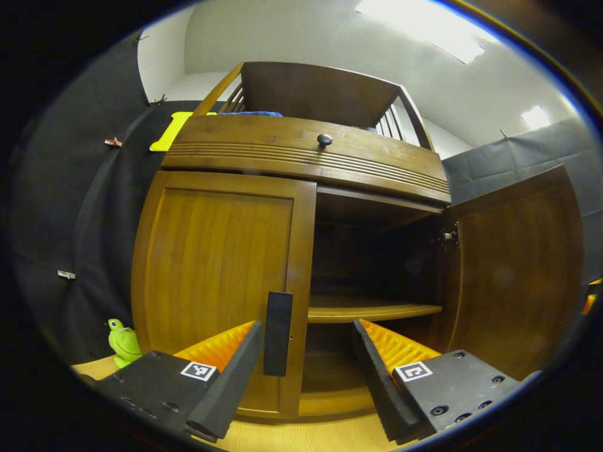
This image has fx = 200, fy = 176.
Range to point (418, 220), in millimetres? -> 437 millimetres
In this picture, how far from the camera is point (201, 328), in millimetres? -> 238 millimetres
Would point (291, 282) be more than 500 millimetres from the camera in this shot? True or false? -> False
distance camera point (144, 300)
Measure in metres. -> 0.226 metres
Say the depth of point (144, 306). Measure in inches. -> 8.8 inches
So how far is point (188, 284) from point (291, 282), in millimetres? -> 154 millimetres
